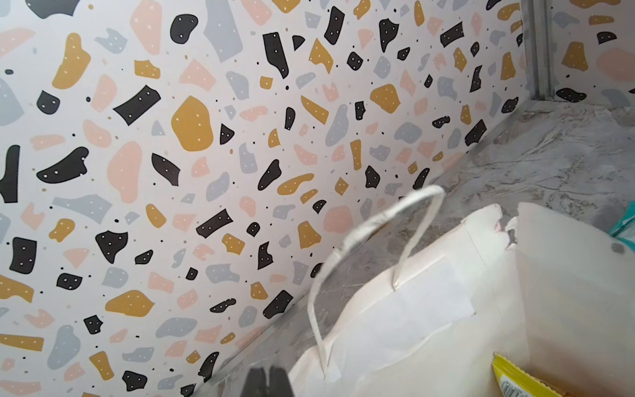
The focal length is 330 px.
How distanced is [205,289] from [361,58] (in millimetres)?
406

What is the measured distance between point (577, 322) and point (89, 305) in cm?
49.5

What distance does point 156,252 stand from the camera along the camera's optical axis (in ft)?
1.39

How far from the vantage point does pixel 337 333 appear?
186mm

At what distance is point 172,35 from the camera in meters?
0.36

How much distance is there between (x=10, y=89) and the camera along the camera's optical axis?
293 millimetres

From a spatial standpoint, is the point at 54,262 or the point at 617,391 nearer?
the point at 617,391

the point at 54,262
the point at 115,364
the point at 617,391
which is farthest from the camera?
the point at 115,364

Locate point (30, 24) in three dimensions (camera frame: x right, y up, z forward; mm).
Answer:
(-288, 164, 289)

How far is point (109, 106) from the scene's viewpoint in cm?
34.6

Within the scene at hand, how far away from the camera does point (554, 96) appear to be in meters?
0.71

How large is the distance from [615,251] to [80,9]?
1.535 ft

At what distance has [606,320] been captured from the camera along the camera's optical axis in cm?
21.8

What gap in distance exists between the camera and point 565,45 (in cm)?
65.0

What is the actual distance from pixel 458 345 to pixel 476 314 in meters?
0.02

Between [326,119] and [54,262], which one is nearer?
[54,262]

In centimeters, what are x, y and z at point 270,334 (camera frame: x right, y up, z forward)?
(-8.1, -21.0, 52.8)

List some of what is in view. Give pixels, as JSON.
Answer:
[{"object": "cord handle", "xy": [414, 198]}]
